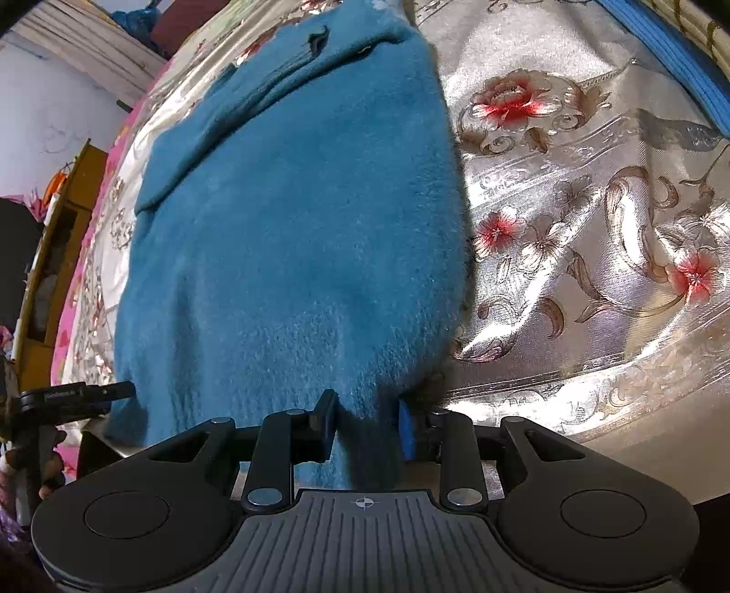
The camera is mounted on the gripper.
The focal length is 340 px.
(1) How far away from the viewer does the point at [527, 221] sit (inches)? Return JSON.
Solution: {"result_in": 5}
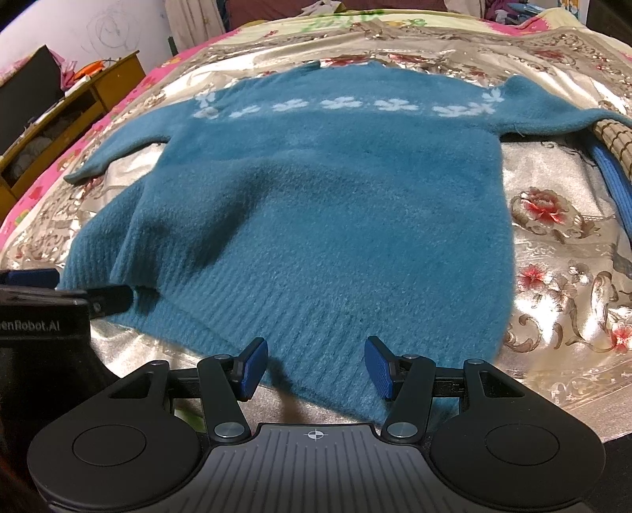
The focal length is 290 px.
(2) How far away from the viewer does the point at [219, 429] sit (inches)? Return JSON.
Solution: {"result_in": 2}
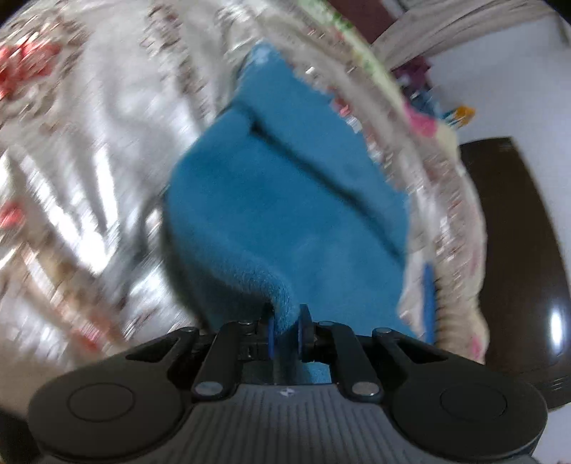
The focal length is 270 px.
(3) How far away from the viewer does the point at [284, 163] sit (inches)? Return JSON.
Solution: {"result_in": 12}
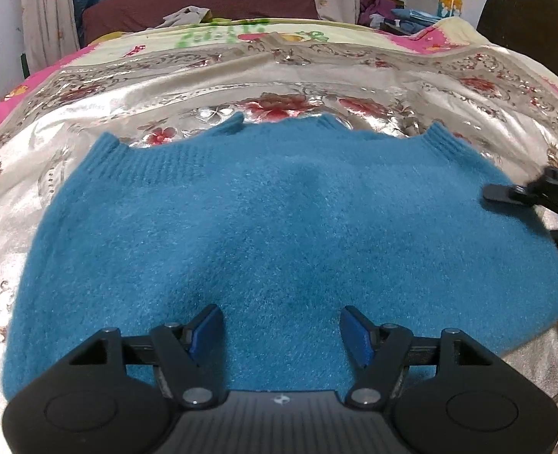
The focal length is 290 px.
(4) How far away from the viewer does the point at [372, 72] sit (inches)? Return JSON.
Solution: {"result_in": 20}
